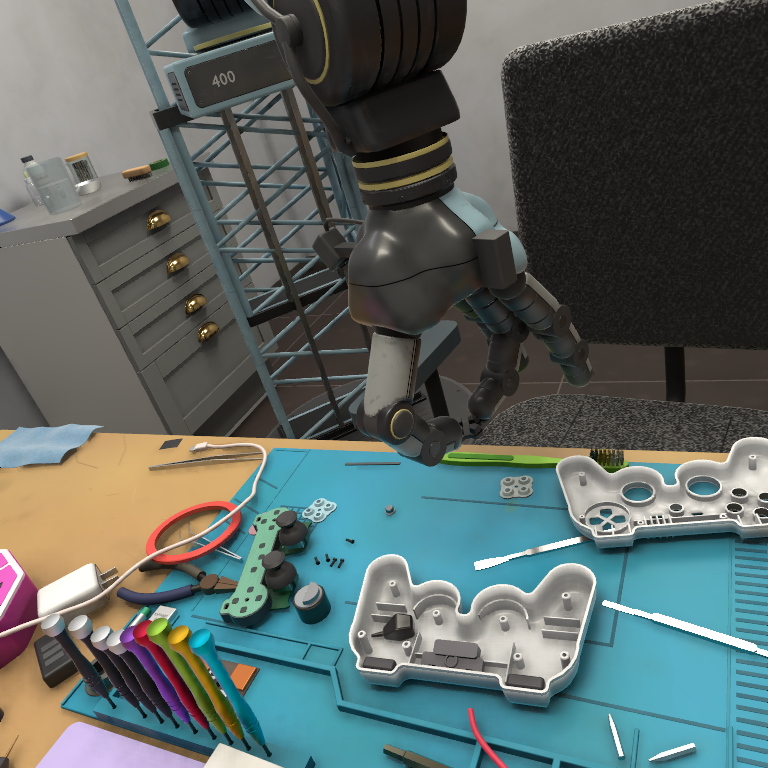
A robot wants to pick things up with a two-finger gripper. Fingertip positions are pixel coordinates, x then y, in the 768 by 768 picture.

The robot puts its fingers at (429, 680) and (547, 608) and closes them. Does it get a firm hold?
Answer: No

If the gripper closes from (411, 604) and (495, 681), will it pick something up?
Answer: No

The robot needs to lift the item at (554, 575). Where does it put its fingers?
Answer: [[442, 701], [469, 589]]

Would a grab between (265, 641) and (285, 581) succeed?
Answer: No

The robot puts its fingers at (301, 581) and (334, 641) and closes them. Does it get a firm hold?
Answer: No

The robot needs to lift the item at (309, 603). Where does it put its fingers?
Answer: [[285, 625], [343, 593]]

